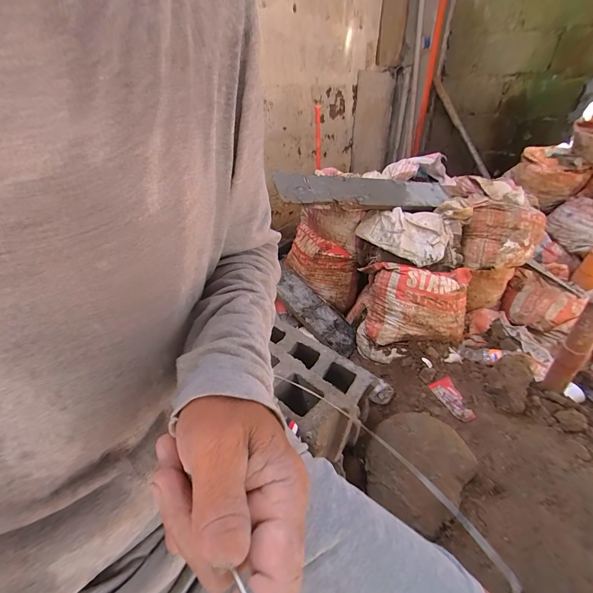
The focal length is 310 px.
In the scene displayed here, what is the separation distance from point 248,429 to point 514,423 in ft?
3.199

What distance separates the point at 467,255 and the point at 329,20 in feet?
5.044

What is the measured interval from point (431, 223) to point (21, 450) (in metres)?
1.191

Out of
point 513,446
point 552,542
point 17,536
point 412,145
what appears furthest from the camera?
point 412,145

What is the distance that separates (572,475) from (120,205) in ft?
3.360

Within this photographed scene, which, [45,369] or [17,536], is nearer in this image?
[45,369]

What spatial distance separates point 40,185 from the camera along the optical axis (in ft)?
0.417

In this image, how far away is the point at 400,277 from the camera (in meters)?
1.041

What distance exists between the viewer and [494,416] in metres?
0.864

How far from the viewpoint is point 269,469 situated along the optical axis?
6.22 inches

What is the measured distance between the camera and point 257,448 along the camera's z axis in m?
0.161

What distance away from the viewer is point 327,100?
1860mm

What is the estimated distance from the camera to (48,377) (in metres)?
0.163

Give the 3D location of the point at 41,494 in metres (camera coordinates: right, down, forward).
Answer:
(-0.156, 0.121, 0.190)

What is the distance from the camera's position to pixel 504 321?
1.210m

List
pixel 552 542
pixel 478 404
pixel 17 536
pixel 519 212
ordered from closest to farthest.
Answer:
pixel 17 536 → pixel 552 542 → pixel 478 404 → pixel 519 212

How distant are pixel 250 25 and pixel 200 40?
4.3cm

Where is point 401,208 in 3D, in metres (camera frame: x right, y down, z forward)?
(0.388, -0.326, 1.141)

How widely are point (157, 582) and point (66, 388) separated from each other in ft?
0.524

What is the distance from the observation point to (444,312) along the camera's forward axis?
3.273 feet

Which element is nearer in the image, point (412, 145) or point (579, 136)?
point (579, 136)

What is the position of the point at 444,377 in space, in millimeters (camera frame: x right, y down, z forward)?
(459, 252, 963)

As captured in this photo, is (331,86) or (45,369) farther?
(331,86)
